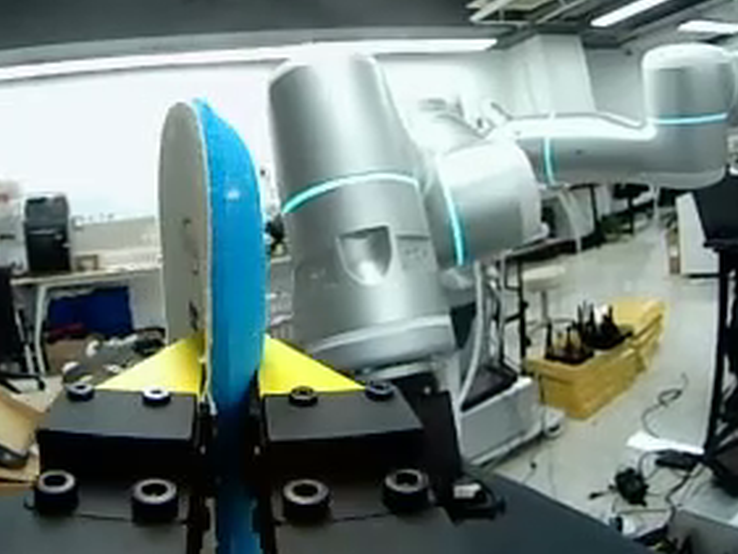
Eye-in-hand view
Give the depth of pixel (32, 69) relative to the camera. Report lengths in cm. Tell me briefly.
Along the camera's viewing axis, pixel (32, 69) is 382.9 cm out.
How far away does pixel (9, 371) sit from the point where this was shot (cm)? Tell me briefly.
Along the camera's viewing axis, pixel (9, 371) is 299.1 cm out.
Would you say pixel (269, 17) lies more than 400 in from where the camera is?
No
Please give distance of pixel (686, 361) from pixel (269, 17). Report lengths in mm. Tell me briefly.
The Euclidean distance from pixel (686, 361) to pixel (269, 17) measures 4120 mm.
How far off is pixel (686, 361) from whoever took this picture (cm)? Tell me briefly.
Pixel (686, 361) is at a depth of 252.5 cm.
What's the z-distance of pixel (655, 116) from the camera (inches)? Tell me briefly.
In this image, the depth of pixel (655, 116) is roughly 25.2 in.
